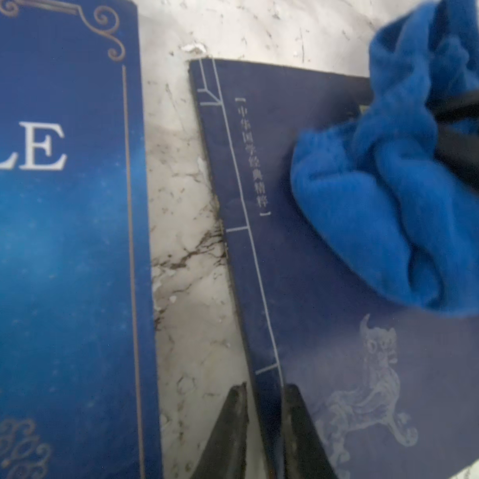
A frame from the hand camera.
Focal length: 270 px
1. A laser rangefinder at the camera fires one pulse that strikes both the Little Prince book at <16, 208> and the dark navy book at <348, 290>. Does the reflection off the Little Prince book at <16, 208> come back later?
(a) yes
(b) no
(b) no
2. Viewed from the camera, which direction does the Little Prince book at <16, 208> move if it trades places with the dark navy book at <348, 290>: right or left?
(a) left
(b) right
(b) right
3. Which wording, farther from or closer to, turns 'the dark navy book at <348, 290> is ___ the lens than the Little Prince book at <16, 208>' into an incorrect statement?
(a) farther from
(b) closer to
(b) closer to
